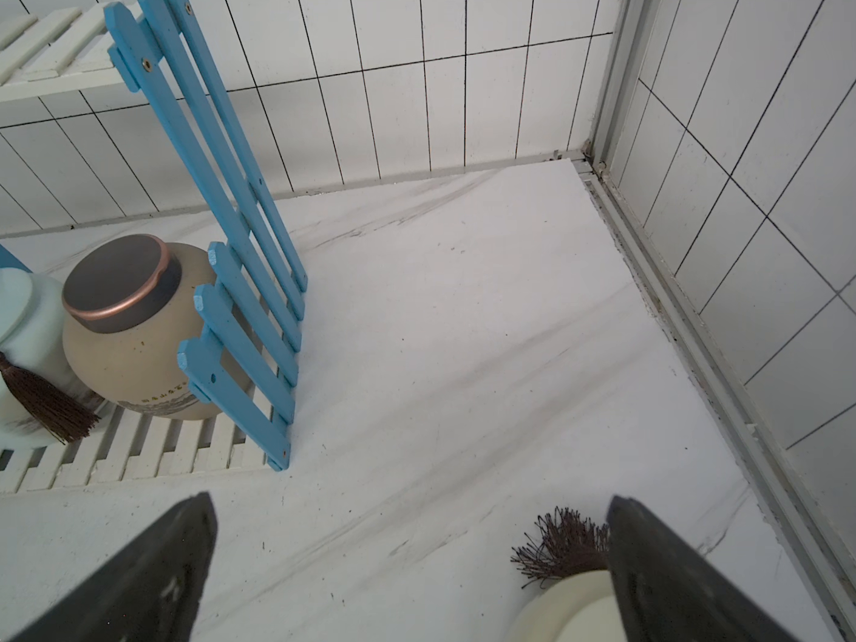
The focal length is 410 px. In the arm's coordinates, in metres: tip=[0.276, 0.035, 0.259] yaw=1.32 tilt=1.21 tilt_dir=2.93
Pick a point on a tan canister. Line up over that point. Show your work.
Tan canister: at (131, 284)
Spot straight below the gripper: (444, 634)
Gap right in the image ≈ -0.197 m
Gap up in the image ≈ 0.159 m
Image right, in the arm's axes = (cos(yaw), sin(yaw)) = (cos(1.32), sin(1.32)) = (0.248, 0.969)
Image up, in the arm's axes = (-sin(yaw), cos(yaw)) = (-0.969, 0.248)
Move = gap right × image right + gap up × image up = -0.197 × (0.248, 0.969) + 0.159 × (-0.969, 0.248) = (-0.203, -0.151) m
Target = tip + move = (0.276, 0.035) + (-0.203, -0.151) = (0.073, -0.116) m
Length of the move = √((-0.203)² + (-0.151)²) = 0.253 m
Lined up before moving (within 0.02 m)? 0.253 ≥ 0.02, so no
